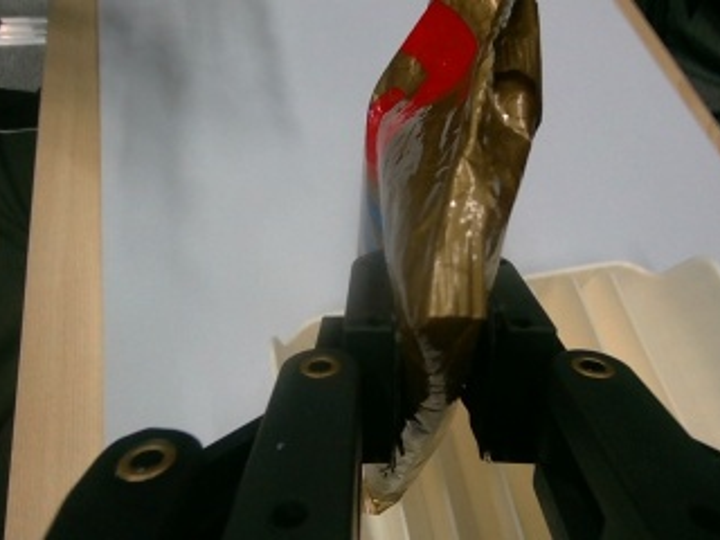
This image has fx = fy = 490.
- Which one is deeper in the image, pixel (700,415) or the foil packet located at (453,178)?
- pixel (700,415)
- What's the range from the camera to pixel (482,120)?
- 7.1 cm
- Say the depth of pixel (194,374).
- 30.3 cm
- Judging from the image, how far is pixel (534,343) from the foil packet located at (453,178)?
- 2.8 cm
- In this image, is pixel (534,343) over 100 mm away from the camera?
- no
